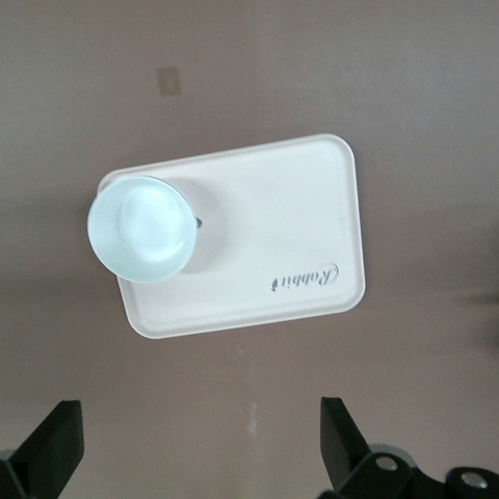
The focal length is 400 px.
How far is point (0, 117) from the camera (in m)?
0.468
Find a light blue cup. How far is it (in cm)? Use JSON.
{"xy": [140, 220], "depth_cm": 47.8}
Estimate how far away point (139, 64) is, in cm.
45.0
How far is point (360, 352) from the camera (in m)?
0.538
